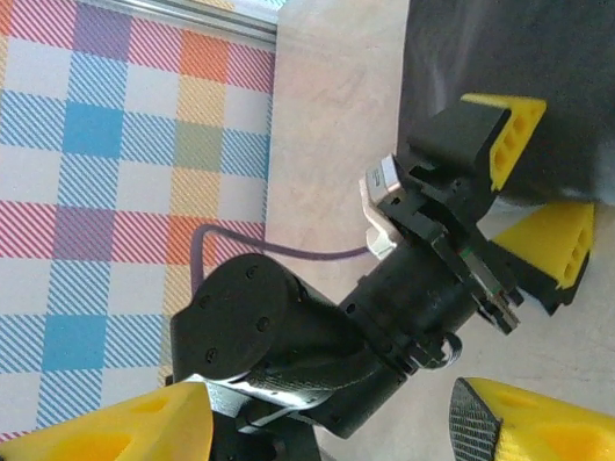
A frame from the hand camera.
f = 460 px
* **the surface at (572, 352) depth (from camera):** 28 centimeters
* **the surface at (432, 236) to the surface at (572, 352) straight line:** 15 centimeters
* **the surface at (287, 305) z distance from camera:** 18 centimeters
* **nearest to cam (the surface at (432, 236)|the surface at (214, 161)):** the surface at (432, 236)
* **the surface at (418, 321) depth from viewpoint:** 23 centimeters
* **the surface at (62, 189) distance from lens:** 75 centimeters
